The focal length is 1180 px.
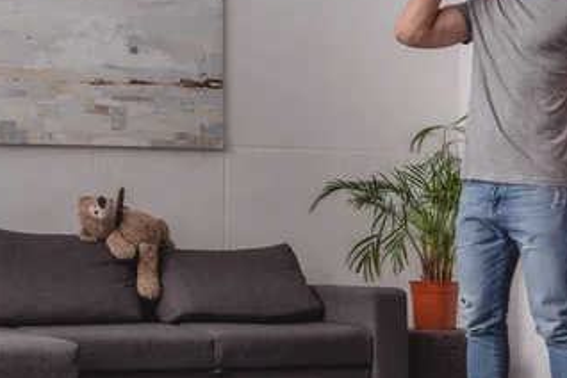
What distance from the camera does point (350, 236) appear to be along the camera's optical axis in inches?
221

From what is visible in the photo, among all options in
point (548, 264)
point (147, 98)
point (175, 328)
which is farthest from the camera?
point (147, 98)

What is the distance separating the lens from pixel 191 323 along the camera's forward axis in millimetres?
4667

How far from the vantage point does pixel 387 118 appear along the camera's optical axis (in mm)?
5745

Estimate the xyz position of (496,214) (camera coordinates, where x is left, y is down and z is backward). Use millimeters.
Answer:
(-611, 75, -3458)

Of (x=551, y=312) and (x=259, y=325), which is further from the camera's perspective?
(x=259, y=325)

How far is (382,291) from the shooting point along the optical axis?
4600mm

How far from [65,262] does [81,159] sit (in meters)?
0.62

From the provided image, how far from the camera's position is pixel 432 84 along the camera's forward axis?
5.85 m

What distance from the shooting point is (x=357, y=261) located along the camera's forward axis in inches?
220

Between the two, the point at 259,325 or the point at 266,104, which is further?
the point at 266,104

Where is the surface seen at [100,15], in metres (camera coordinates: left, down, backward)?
(0.80, -0.76, -5.19)

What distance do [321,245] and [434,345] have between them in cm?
85

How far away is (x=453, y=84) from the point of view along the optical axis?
5.89 meters

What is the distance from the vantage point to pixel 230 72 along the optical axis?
5.45 m

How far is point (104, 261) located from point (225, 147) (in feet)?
3.04

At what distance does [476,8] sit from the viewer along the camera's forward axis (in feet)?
11.8

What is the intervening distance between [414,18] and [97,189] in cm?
208

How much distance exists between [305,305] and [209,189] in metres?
0.84

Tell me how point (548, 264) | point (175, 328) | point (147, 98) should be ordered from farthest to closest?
point (147, 98)
point (175, 328)
point (548, 264)

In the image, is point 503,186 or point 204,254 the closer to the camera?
point 503,186

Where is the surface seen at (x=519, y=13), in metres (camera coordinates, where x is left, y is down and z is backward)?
(-0.67, -0.50, -3.45)

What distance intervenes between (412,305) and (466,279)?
1.79m
